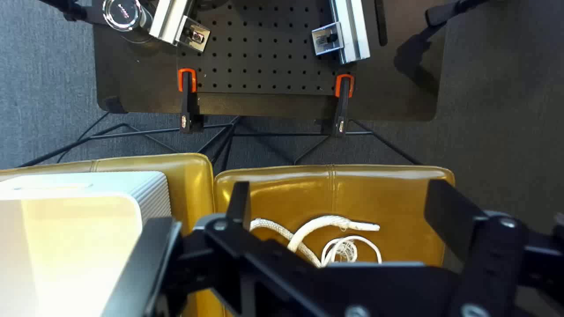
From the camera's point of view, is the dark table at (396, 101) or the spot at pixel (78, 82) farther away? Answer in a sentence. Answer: The spot at pixel (78, 82) is farther.
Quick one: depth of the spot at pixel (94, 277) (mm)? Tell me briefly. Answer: Close to 620 mm.
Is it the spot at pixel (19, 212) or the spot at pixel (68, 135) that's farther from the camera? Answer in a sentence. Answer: The farther one is the spot at pixel (68, 135).
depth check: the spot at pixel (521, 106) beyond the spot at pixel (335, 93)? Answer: yes
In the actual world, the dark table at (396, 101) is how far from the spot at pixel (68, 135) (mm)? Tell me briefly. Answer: Estimated: 1277 mm.
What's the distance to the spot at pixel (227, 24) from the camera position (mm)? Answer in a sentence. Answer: Its depth is about 537 mm.
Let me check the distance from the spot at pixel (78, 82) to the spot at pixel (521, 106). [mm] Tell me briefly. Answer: Best guess: 1838 mm.
